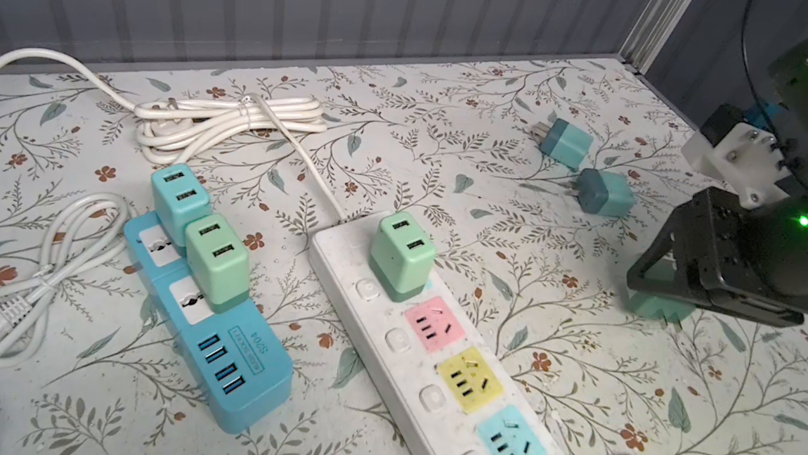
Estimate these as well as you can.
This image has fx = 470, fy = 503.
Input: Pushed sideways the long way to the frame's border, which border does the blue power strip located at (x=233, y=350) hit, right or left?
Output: Right.
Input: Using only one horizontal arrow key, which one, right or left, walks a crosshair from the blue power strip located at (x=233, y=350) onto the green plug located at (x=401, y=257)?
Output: Right.
